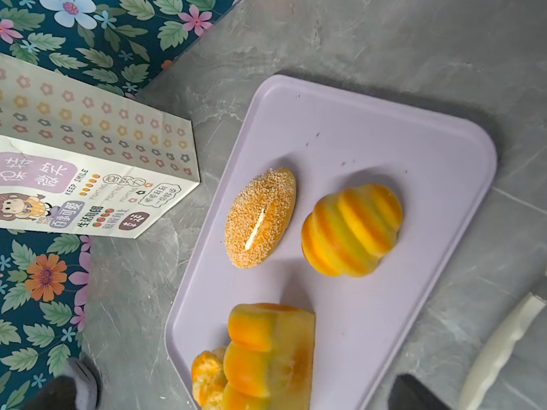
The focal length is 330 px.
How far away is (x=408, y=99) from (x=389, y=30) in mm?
70

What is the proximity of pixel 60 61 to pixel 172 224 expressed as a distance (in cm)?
42.1

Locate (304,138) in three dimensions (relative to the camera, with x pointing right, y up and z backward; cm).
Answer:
(3.1, 6.7, -36.4)

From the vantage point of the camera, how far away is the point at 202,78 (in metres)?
0.527

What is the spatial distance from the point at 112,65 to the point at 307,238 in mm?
586

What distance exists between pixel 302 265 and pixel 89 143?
278 mm

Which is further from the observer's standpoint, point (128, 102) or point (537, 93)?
point (128, 102)

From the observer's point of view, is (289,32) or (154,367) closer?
(289,32)

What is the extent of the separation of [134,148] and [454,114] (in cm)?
35.2

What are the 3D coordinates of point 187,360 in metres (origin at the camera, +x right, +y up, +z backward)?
(-0.118, -0.197, -0.440)

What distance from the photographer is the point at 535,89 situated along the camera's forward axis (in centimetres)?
24.5

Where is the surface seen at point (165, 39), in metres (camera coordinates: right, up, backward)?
(-0.200, 0.287, -0.592)

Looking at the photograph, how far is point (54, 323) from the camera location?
73.3 centimetres

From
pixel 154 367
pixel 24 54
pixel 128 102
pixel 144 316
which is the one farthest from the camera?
pixel 24 54

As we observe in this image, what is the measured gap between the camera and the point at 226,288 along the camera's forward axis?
1.344 feet

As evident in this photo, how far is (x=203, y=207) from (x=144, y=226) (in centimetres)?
15.7

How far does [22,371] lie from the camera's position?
672 millimetres

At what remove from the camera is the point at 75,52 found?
604mm

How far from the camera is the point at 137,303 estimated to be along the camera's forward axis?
55.8 centimetres

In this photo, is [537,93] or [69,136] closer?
[537,93]

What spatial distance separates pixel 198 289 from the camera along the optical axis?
44.6 centimetres

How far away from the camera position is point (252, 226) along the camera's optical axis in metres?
0.332

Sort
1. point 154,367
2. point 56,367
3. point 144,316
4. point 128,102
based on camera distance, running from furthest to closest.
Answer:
point 56,367, point 144,316, point 154,367, point 128,102
